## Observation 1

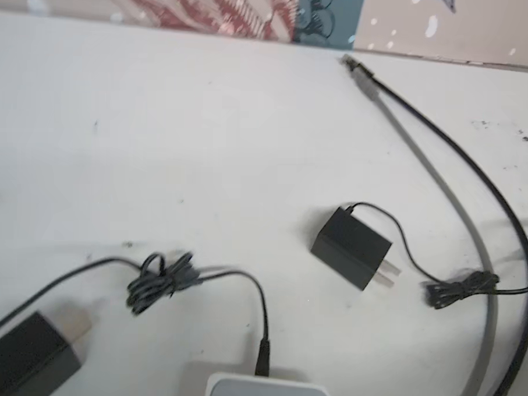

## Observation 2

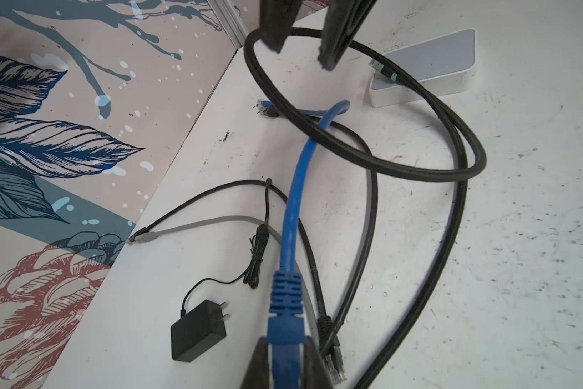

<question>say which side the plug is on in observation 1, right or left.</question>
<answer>Right</answer>
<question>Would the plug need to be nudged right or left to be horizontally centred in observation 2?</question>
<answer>Right</answer>
